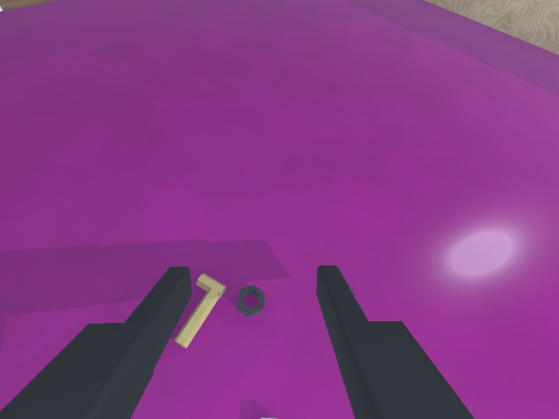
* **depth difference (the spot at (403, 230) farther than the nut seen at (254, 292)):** 56mm
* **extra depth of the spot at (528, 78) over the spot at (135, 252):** 266mm
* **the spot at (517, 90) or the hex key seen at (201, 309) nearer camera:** the hex key seen at (201, 309)
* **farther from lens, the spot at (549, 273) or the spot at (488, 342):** the spot at (549, 273)
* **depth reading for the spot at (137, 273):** 171mm
